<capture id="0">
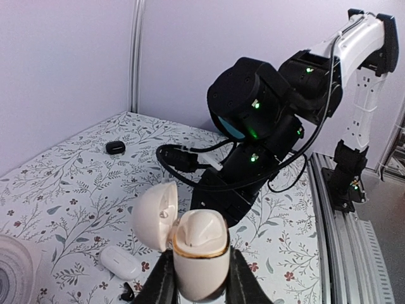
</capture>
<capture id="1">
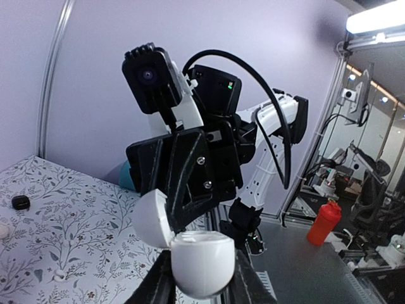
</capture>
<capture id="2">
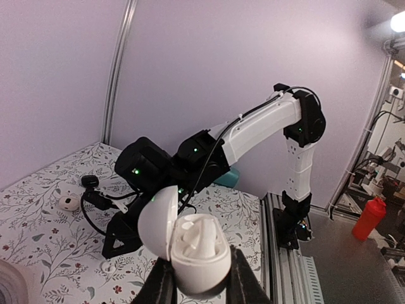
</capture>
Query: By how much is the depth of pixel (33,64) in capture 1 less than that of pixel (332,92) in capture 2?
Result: 12.6 cm
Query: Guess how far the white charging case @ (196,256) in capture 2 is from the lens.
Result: 7.8 cm
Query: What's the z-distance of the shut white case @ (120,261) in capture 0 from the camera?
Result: 25.6 cm
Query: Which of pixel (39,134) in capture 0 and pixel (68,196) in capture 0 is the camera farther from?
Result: Pixel (39,134) in capture 0
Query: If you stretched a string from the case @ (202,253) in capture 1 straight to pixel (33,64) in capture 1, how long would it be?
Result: 80.1 cm
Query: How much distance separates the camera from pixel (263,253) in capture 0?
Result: 32.6 cm
